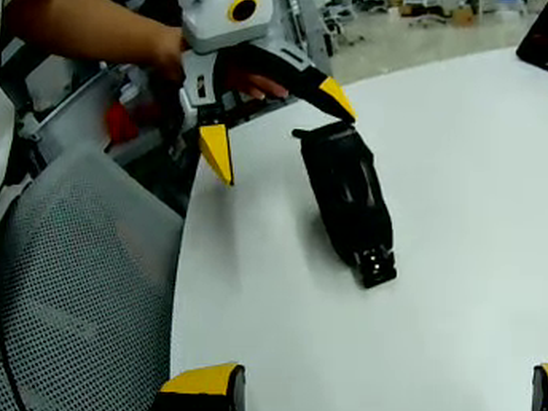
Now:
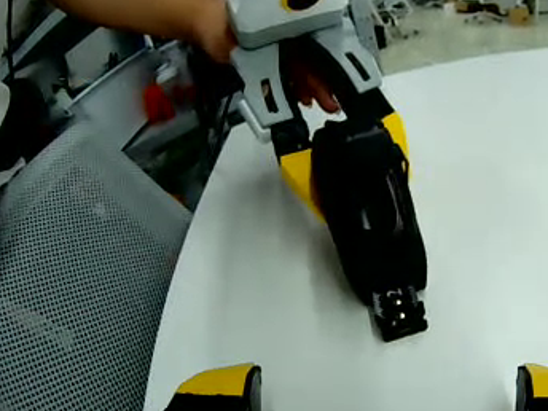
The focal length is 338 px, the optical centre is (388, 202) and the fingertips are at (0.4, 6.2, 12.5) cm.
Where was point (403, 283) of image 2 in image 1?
[376, 244]
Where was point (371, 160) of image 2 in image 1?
[349, 150]
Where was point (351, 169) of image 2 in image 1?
[334, 158]
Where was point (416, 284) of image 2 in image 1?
[385, 244]
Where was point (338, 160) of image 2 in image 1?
[324, 152]
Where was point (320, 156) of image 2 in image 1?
[310, 150]
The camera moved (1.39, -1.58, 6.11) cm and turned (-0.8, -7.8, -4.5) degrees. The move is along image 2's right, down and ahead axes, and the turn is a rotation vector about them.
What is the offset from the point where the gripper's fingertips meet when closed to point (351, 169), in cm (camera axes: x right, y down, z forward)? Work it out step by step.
Same point in image 1: (334, 158)
Lens distortion: small
With the camera's turn undone = (334, 158) rotated by (0.8, 7.8, 4.5) degrees = (384, 151)
Disparity in x = 384 - 351 = 33 px
Pixels from centre = 384 - 388 = -4 px
Depth = (focal length * move right - pixels from centre * move ahead) / disparity = (338 * 1.39 - (-4) * 6.11) / 33 = (469.82 - (-24.44)) / 33 = 494.26 / 33 = 15.0 cm
Right of the camera = (x - centre x) * depth / focal length = (351 - 388) * 15.0 / 338 = -1.6 cm
Down from the camera = (y - centre y) * depth / focal length = (169 - 202) * 15.0 / 338 = -1.5 cm
From the fingertips = (right, down, depth) - fingertips = (-1.6, -1.5, 15.0) - (0.4, 6.2, 12.5) = (-2.0, -7.7, 2.5) cm
Between the fingers? no
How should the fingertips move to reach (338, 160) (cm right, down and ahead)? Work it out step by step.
Same point in image 1: (324, 152)
Lens distortion: small
With the camera's turn undone = (324, 152) rotated by (0.8, 7.8, 4.5) degrees = (375, 145)
Disparity in x = 375 - 338 = 37 px
Pixels from centre = 375 - 388 = -13 px
Depth = (focal length * move right - pixels from centre * move ahead) / disparity = (338 * 1.39 - (-13) * 6.11) / 37 = (469.82 - (-79.43)) / 37 = 549.25 / 37 = 14.8 cm
Right of the camera = (x - centre x) * depth / focal length = (338 - 388) * 14.8 / 338 = -2.2 cm
Down from the camera = (y - centre y) * depth / focal length = (160 - 202) * 14.8 / 338 = -1.8 cm
From the fingertips = (right, down, depth) - fingertips = (-2.2, -1.8, 14.8) - (0.4, 6.2, 12.5) = (-2.6, -8.0, 2.3) cm
Between the fingers? no
